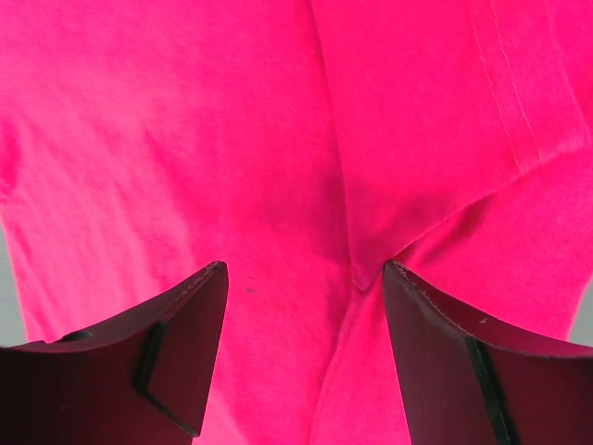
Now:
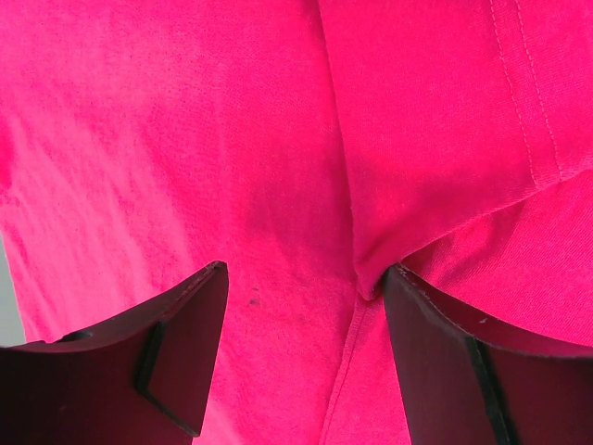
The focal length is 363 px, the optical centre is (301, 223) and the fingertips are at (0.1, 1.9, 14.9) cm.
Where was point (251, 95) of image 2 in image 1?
[248, 97]
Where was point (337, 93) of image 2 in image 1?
[332, 92]
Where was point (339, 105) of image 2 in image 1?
[334, 104]
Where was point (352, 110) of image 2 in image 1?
[347, 108]
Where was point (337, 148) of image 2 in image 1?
[329, 143]
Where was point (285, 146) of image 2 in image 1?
[280, 143]
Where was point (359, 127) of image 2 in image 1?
[353, 123]
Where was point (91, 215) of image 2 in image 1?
[94, 212]
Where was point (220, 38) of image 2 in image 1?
[219, 45]
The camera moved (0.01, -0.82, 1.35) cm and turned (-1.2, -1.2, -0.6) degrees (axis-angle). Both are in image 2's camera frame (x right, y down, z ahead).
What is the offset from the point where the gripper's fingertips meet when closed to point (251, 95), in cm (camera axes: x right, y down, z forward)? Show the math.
In image 1: (248, 97)
Lens distortion: small
With the camera's turn undone = (248, 97) rotated by (1.2, 1.2, 0.6) degrees = (257, 88)
Shift in y = 88 − 95 = -7 px, too small to triangulate
Depth ≈ 15.1 cm
Right of the camera = (x − centre x) × depth / focal length = (251 − 301) × 15.1 / 363 = -2.1 cm
Down from the camera = (y − centre y) × depth / focal length = (95 − 223) × 15.1 / 363 = -5.3 cm
Offset = (right, down, depth) − fingertips = (-2.1, -5.3, 15.1) − (0.1, 1.9, 14.9) = (-2.2, -7.2, 0.2) cm
Is that point where the fingertips would close? no
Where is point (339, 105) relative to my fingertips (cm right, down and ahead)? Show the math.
In image 1: (334, 104)
Lens distortion: small
With the camera's turn undone = (334, 104) rotated by (1.2, 1.2, 0.6) degrees = (343, 96)
Shift in y = 96 − 105 = -9 px, too small to triangulate
Depth ≈ 13.2 cm
Right of the camera = (x − centre x) × depth / focal length = (339 − 301) × 13.2 / 363 = 1.4 cm
Down from the camera = (y − centre y) × depth / focal length = (105 − 223) × 13.2 / 363 = -4.3 cm
Offset = (right, down, depth) − fingertips = (1.4, -4.3, 13.2) − (0.1, 1.9, 14.9) = (1.3, -6.2, -1.7) cm
Is that point where the fingertips would close? no
